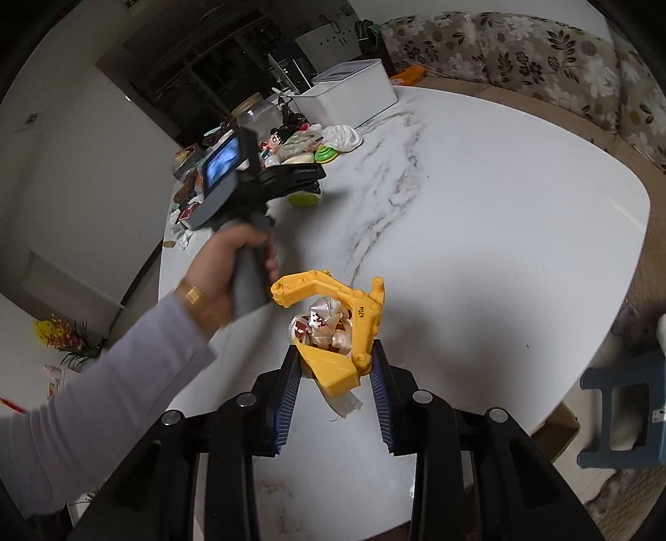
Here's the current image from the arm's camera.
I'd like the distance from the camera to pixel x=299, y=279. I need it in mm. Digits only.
136

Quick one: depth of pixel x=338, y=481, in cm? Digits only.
18.1

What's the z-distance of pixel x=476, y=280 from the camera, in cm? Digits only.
20.8

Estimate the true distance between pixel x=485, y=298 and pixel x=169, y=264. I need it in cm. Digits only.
69.7

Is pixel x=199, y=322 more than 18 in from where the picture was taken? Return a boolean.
false

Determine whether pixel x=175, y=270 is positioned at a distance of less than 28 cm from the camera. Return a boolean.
false

